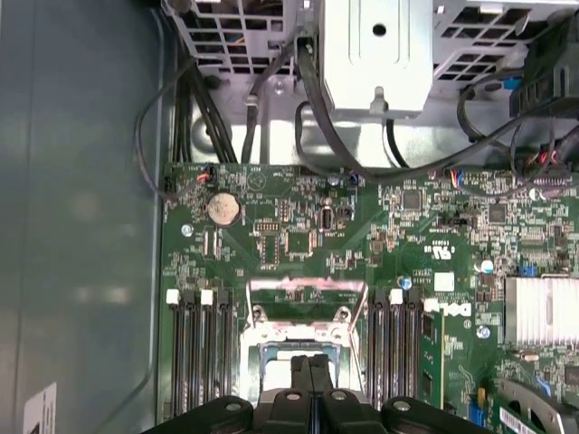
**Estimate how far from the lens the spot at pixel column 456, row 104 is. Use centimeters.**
Approximately 25.7 centimeters.

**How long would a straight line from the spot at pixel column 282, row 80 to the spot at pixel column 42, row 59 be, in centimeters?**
Roughly 16.0 centimeters in a straight line.

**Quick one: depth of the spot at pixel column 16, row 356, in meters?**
I'd say 0.109 meters.

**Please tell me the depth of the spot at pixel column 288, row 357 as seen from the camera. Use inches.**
8.9 inches or so.

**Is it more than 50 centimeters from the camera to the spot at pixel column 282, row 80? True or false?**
False.

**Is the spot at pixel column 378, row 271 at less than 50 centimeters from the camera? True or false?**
True.

